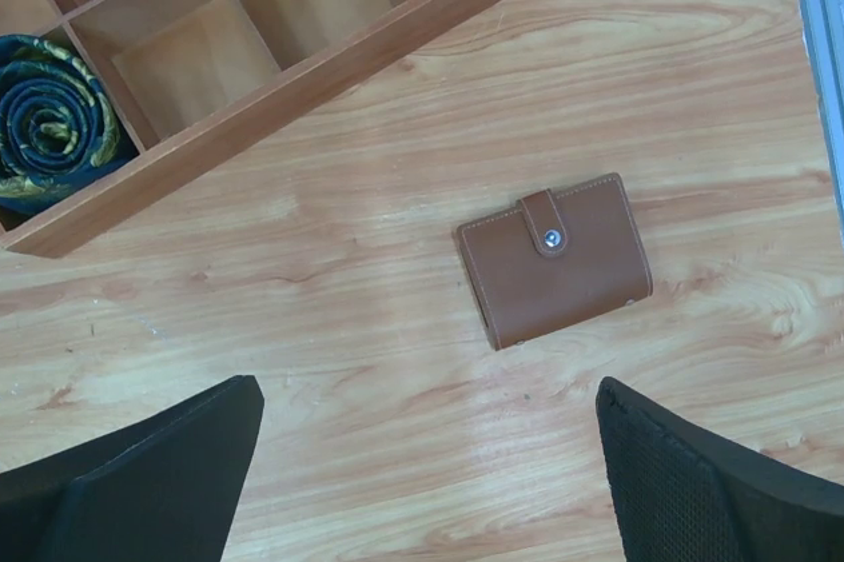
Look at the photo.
From where this photo was taken, how far away is the holder near (x=553, y=258)?
=> 0.343 m.
Which way must you shift to be aligned with the holder near (x=553, y=258): left or right?
=> Right.
